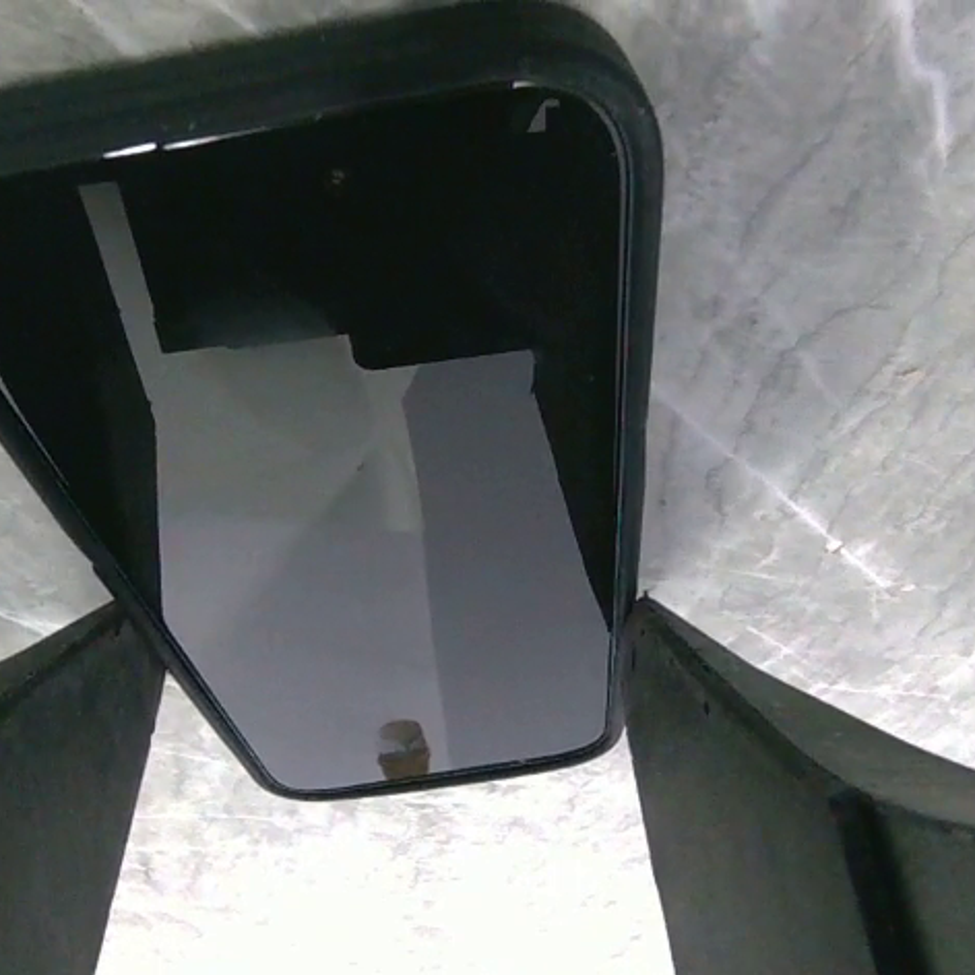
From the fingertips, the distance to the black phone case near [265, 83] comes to 89 mm.
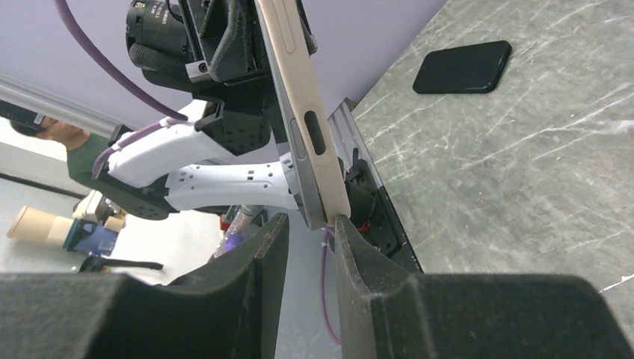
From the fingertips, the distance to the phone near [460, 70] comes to 435 mm.
